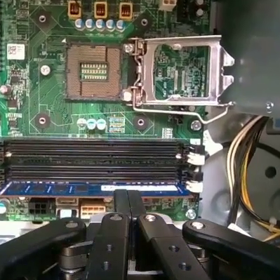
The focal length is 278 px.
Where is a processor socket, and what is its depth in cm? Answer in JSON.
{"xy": [93, 72], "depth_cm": 20.9}
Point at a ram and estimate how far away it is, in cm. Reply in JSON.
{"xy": [93, 189], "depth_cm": 20.2}
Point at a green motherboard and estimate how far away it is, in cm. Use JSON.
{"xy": [44, 101], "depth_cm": 21.0}
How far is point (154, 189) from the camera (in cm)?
19.5
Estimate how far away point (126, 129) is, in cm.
21.5
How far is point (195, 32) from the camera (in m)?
0.208
